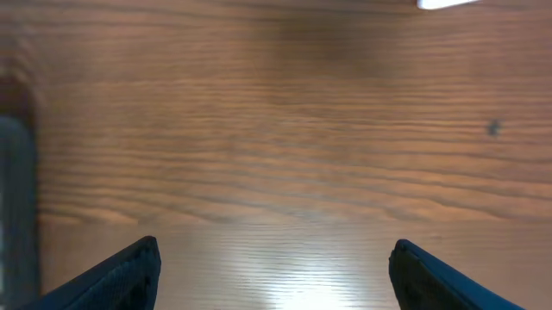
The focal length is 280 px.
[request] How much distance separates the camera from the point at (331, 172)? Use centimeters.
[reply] 26.3 centimeters or so.
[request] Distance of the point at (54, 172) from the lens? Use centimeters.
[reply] 28.4 centimeters.
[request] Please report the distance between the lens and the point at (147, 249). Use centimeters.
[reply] It's roughly 8.5 centimeters from the lens.
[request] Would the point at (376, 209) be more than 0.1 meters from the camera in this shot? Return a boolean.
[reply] true
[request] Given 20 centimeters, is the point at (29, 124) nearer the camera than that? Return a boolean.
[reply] false
